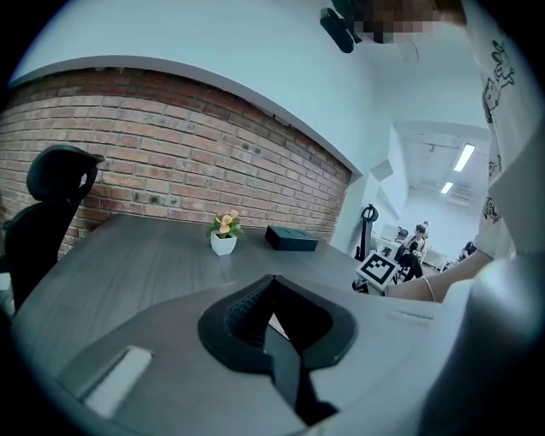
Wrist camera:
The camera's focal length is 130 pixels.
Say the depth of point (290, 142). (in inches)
Approximately 29.2 inches
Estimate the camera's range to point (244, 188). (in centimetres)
Approximately 69.1 centimetres
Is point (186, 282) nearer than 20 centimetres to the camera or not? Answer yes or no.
No
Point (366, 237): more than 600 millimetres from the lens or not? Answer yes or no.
Yes
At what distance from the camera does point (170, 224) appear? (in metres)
Approximately 0.497 metres
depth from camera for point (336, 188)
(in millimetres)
Approximately 1127 millimetres
